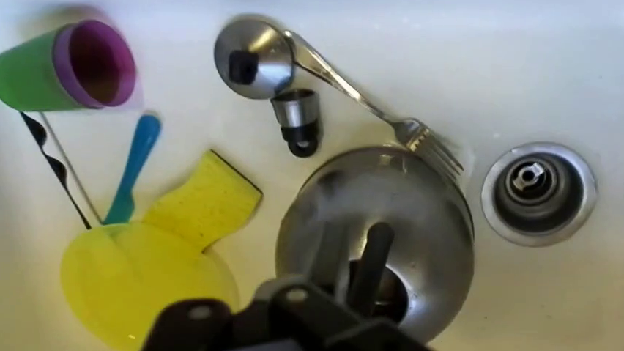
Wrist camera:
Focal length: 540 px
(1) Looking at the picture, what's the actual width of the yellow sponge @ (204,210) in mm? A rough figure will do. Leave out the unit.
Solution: 67
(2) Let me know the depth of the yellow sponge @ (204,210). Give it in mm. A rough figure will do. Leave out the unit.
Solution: 546
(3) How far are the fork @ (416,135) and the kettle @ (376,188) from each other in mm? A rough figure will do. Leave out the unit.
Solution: 84
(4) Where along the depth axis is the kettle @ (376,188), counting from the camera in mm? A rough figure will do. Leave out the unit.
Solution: 452
